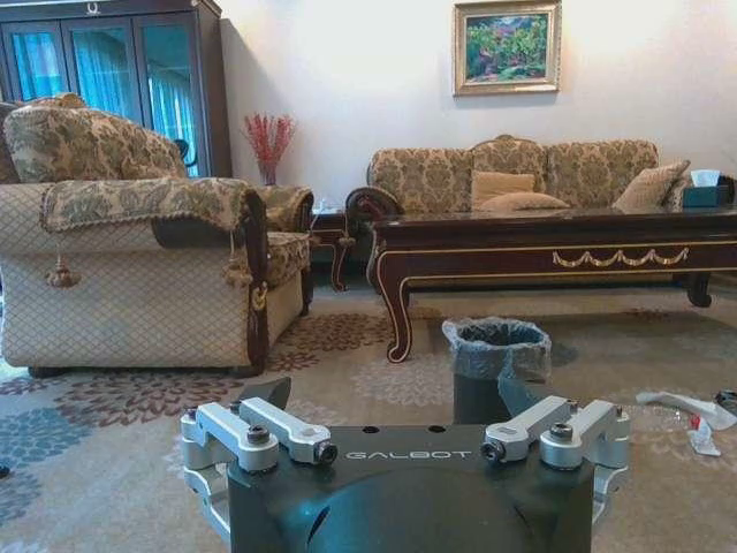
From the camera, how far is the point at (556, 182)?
327.0 centimeters.
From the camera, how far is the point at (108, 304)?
152.2 centimeters.
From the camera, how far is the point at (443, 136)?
356.8 centimeters.
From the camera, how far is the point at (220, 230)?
133.5 centimeters.
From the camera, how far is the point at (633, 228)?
153.6 centimeters.
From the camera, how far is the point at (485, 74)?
346.7 centimeters.
